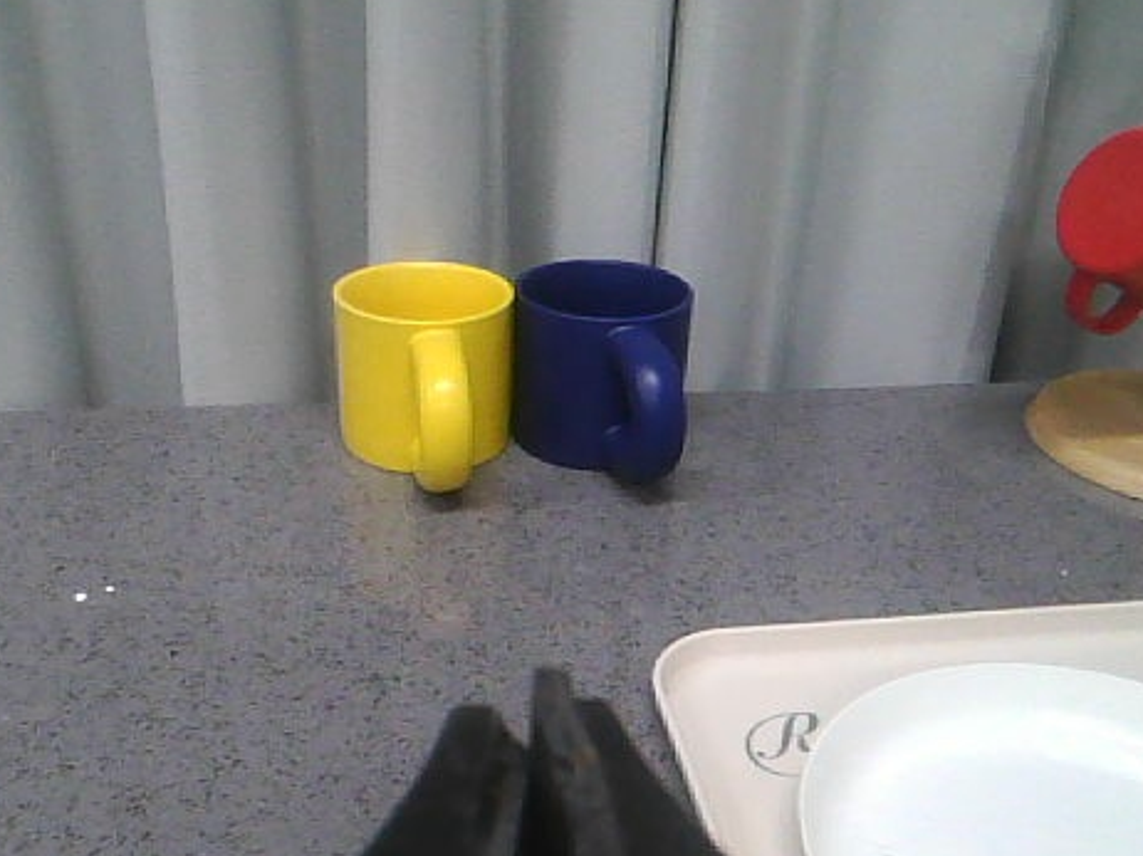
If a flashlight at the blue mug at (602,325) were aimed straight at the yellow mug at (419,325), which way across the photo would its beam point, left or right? Left
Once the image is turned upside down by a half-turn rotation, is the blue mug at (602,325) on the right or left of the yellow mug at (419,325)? Left
